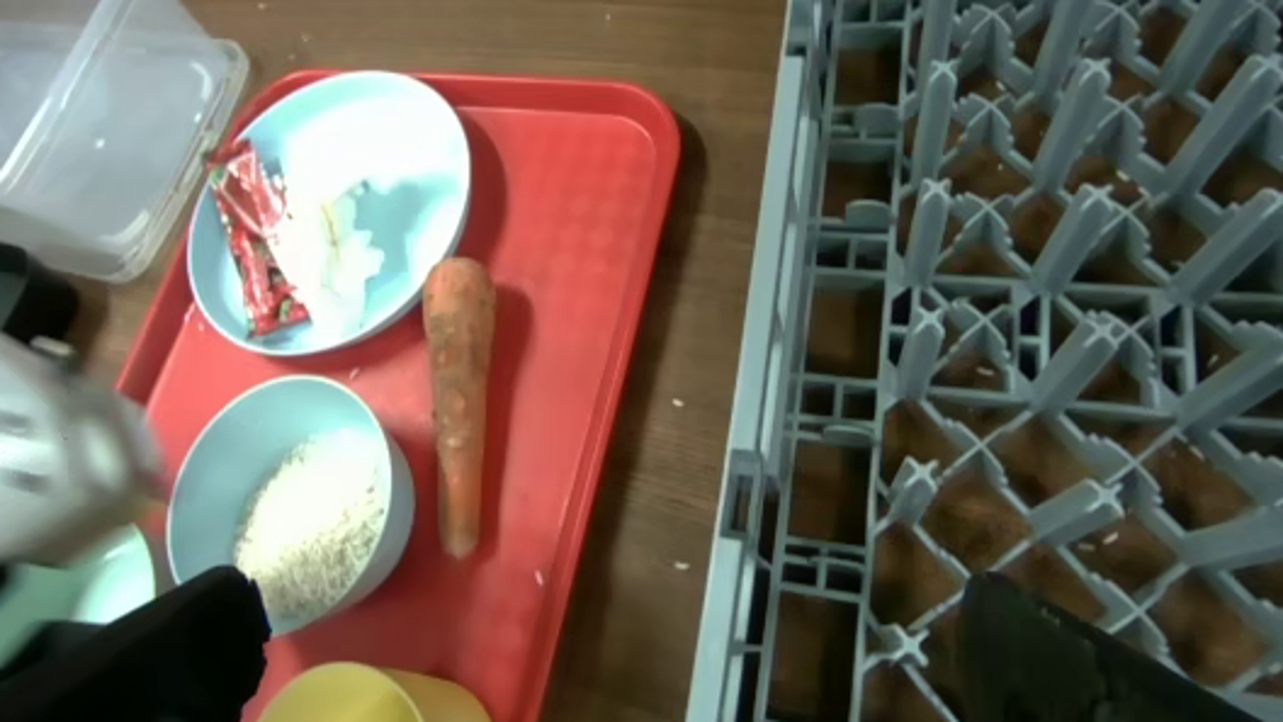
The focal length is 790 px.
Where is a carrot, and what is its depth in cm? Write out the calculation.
Pixel: (458, 288)
Edge pixels: (459, 258), (459, 557)
Size in the image = 557 - 258 = 299 px
True size: about 14.3 cm
Depth = focal length * true size / size in the image = 790 * 14.3 / 299 = 37.8 cm
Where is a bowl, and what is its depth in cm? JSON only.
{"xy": [297, 407], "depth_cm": 38.9}
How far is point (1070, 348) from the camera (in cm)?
27.0
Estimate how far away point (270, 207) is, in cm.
46.7
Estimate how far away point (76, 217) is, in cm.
45.9
